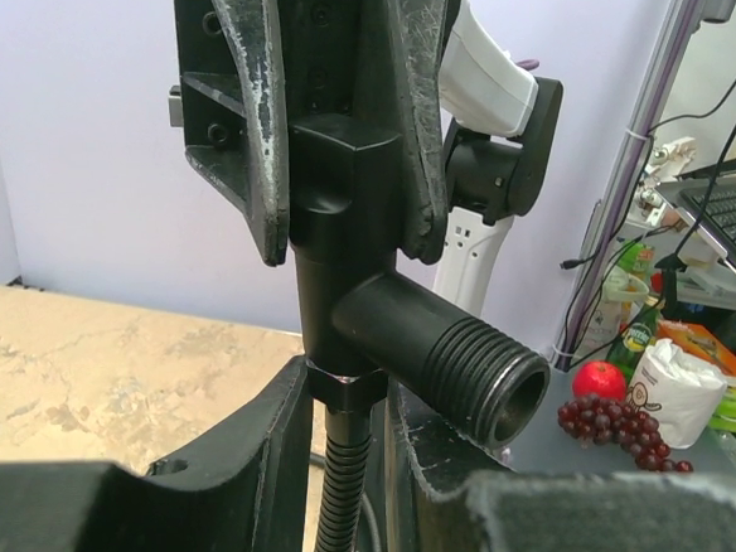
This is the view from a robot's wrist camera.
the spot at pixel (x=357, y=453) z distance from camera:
135 mm
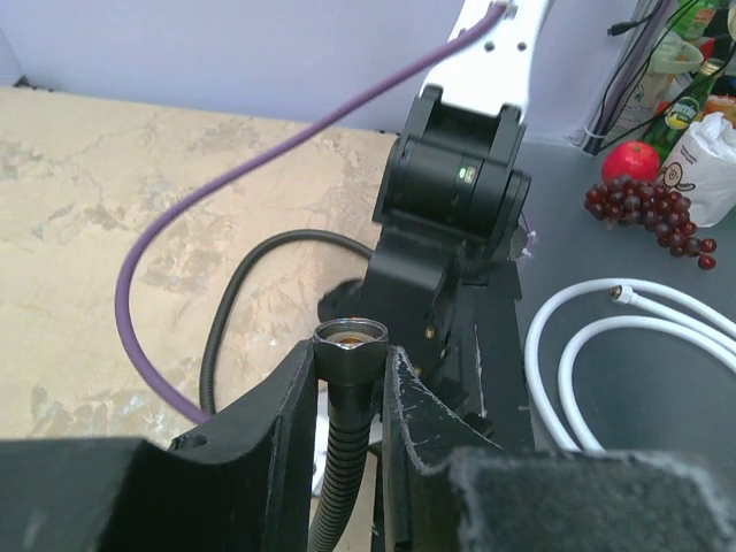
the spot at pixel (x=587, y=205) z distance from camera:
656 mm
